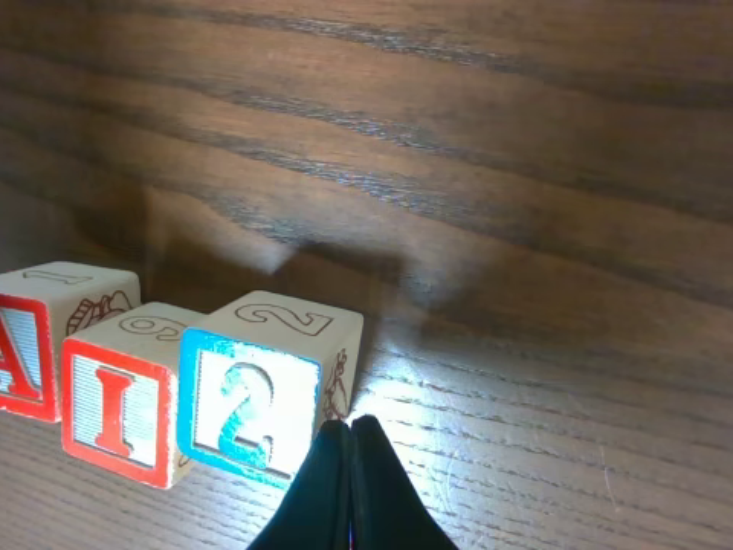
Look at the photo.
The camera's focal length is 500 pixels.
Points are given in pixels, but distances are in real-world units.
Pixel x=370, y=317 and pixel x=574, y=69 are seven centimetres apart.
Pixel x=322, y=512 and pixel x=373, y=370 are six centimetres apart.
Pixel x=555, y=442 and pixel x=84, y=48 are fifteen centimetres apart.
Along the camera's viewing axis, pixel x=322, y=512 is six centimetres out.
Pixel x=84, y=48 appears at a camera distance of twelve centimetres.
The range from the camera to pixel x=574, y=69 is ten centimetres.
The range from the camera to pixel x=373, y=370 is twelve centimetres.
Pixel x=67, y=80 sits twelve centimetres from the camera.
